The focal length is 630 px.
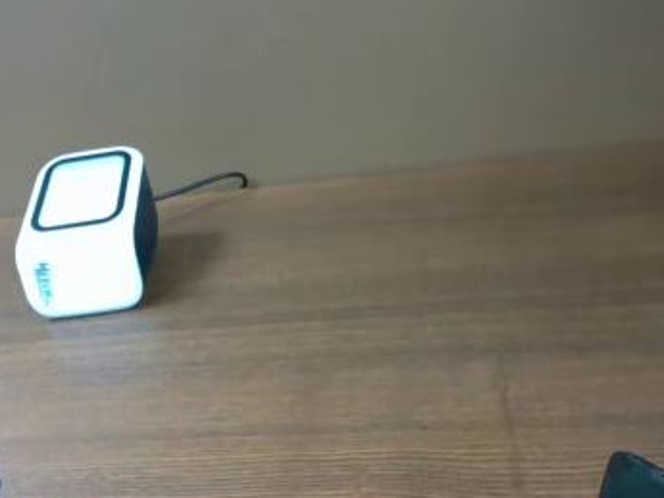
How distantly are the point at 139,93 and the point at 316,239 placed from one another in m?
0.233

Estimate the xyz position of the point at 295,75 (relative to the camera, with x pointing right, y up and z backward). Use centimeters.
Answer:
(-3.4, 16.0, -57.6)

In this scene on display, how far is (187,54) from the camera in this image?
1.863ft

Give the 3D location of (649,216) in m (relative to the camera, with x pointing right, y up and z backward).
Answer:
(0.237, 0.024, -0.479)

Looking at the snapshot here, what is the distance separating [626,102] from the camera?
0.582 m

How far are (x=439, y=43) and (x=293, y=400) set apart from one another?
1.174ft

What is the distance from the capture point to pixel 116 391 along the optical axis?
0.379 m

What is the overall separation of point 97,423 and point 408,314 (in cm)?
20.3

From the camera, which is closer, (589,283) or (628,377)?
(628,377)

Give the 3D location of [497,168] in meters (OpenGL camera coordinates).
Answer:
(0.152, 0.075, -0.587)

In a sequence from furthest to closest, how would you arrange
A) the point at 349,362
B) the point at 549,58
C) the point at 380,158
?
the point at 380,158
the point at 549,58
the point at 349,362

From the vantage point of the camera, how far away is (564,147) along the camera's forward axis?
60.4 cm

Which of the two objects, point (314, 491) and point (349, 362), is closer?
point (314, 491)

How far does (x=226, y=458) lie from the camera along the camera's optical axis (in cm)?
32.2

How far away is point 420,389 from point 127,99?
0.408 meters

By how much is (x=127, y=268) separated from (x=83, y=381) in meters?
0.088

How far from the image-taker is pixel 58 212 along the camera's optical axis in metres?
0.457

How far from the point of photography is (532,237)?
475 mm

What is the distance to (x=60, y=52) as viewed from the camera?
0.569 meters

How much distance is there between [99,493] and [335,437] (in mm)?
125

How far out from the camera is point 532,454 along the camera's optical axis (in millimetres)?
302

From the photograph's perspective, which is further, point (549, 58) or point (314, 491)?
point (549, 58)

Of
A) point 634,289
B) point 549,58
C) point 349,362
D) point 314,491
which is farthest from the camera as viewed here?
point 549,58
